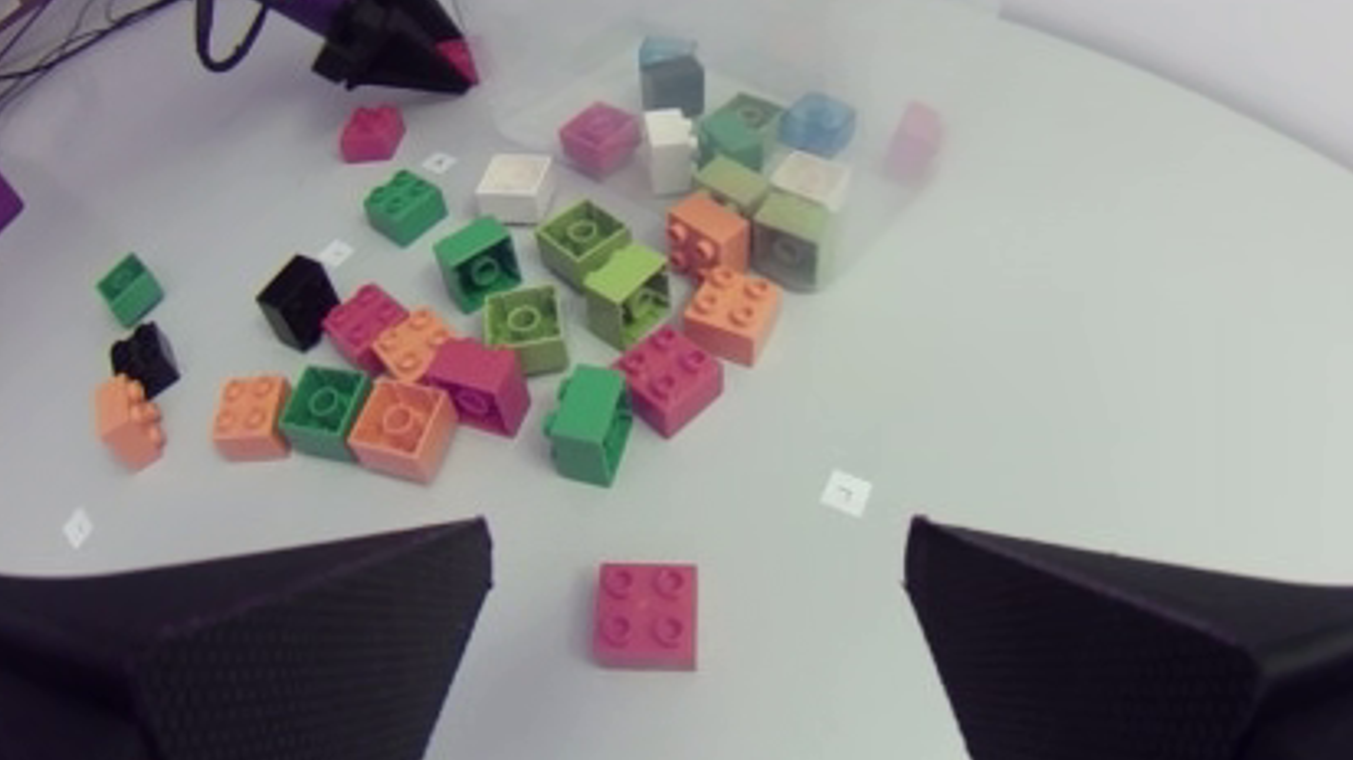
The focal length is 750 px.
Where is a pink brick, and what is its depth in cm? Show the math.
Position in the image: (470, 371)
Endpoints: (428, 372), (530, 398)
Size in the image = sqrt((530 - 428)^2 + (398 - 372)^2) = 105 px
Physical size ≈ 4.0 cm
Depth = focal length * physical size / size in the image = 750 * 4.0 / 105 = 28.6 cm
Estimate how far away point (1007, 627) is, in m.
0.075
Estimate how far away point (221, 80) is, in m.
0.508
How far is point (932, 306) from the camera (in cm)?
32.9
